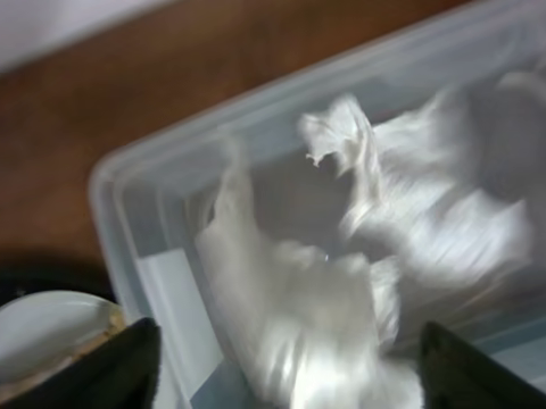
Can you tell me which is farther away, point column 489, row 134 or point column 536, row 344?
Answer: point column 489, row 134
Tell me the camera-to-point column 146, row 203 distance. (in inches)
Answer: ~8.8 inches
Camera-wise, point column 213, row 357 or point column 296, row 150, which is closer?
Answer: point column 213, row 357
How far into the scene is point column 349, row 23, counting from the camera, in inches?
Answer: ~11.7 inches
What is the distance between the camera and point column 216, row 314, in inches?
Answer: ~10.5 inches
